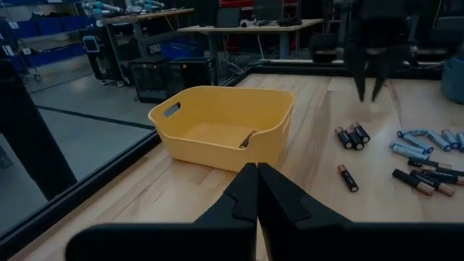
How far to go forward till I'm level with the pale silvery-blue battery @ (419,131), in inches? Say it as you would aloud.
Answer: Ten inches
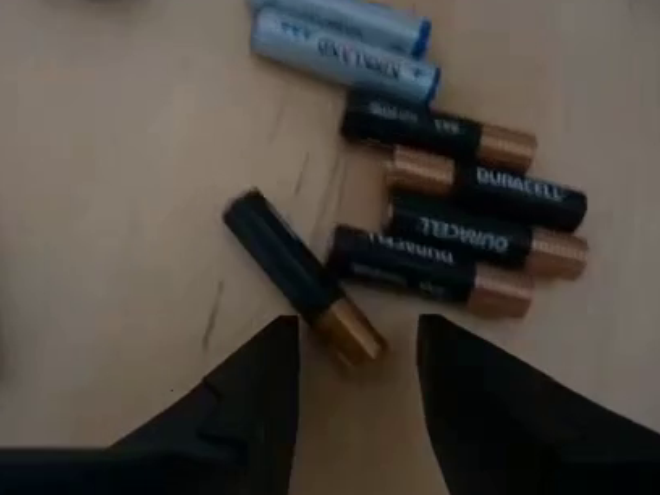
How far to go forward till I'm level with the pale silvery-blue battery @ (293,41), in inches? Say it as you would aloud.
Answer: One inch
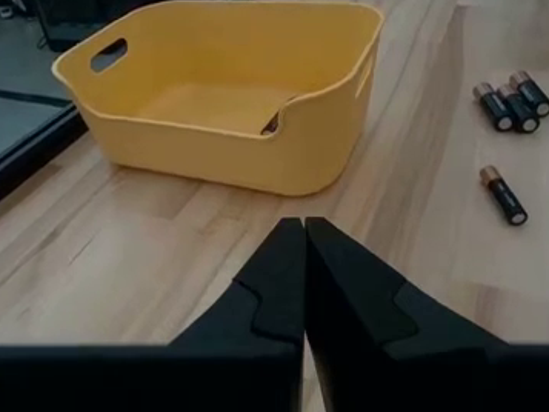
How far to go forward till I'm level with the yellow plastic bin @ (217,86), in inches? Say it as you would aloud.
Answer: Thirteen inches
